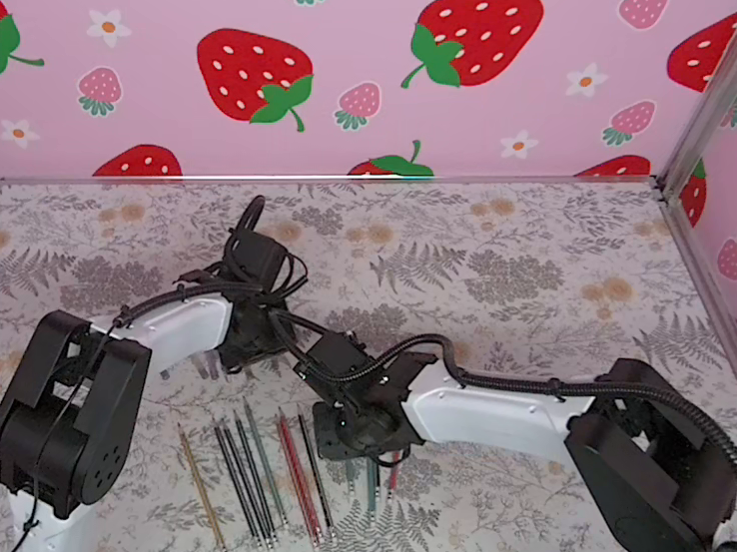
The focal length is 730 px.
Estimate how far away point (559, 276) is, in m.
1.12
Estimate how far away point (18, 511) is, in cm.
57.6
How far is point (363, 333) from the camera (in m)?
1.05
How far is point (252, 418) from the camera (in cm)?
96.5
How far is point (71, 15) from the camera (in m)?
1.04
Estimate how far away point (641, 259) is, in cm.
113.9
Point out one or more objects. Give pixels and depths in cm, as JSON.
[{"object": "red pencil", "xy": [309, 508], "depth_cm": 88.7}, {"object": "yellow pencil", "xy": [188, 447], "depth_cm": 94.1}]
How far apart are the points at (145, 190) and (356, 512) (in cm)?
63.5
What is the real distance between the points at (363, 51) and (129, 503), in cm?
71.0
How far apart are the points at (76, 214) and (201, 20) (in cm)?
38.0
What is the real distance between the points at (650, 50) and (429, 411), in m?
0.75
